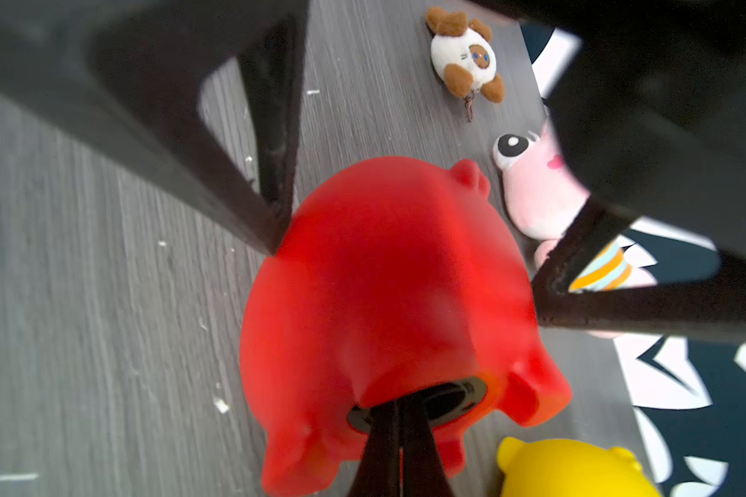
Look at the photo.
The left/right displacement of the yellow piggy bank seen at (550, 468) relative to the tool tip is 3.4 in right.
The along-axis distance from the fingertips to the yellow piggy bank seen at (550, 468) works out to 1.8 in.
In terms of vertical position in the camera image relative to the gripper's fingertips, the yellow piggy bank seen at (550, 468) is further down.
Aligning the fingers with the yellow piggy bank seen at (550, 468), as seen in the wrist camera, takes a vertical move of 4.9 in down.
